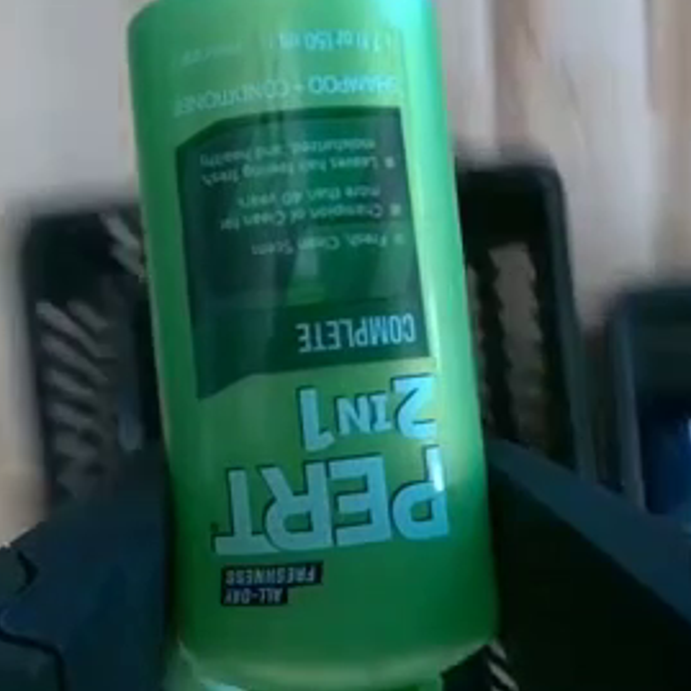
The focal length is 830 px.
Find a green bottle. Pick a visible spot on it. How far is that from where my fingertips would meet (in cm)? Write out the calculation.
Where the fingertips would meet: at (337, 467), depth ≈ 10.9 cm
Green bottle: at (306, 301), depth ≈ 8.8 cm
Forward = object depth - fingertip depth = 8.8 - 10.9 = -2.1 cm
Right of the fingertips ≈ -0.5 cm
Down from the fingertips ≈ -2.1 cm
Straight-line distance = √(forward² + right² + down²) = √((-2.1)² + (-0.5)² + (-2.1)²) = 3.0 cm
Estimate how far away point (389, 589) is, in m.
0.085
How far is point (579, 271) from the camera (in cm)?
22.8
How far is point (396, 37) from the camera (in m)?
0.094
